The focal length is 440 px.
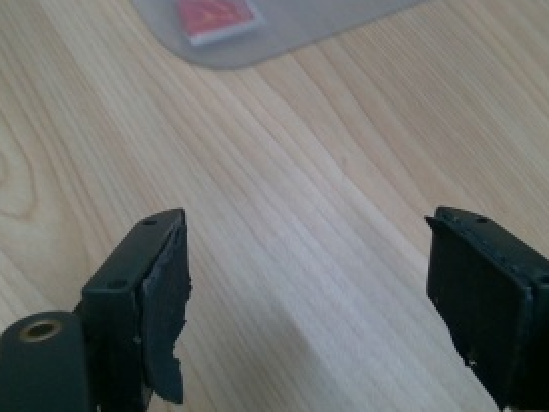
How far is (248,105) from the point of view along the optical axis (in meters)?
0.169

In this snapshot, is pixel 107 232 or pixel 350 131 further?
pixel 350 131

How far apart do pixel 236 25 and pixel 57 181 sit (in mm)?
97

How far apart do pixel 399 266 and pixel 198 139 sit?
8.6 cm

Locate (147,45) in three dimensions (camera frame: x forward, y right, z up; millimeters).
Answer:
(169, -49, 62)

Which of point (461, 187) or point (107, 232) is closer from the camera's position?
point (107, 232)

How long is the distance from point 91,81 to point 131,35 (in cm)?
2.7

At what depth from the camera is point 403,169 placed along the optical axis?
176 millimetres

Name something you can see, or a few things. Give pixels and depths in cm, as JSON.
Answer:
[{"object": "box", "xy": [282, 13], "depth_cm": 19.1}]

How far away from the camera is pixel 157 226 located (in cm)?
9.1

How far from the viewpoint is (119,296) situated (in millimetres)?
66

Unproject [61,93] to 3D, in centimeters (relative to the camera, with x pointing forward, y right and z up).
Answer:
(15.0, -7.3, 3.9)

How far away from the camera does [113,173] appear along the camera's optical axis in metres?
0.144

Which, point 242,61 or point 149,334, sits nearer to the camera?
point 149,334

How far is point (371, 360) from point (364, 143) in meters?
0.083

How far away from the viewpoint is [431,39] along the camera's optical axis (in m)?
0.211

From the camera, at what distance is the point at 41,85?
0.489 feet

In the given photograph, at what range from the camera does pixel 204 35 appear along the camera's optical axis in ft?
0.576
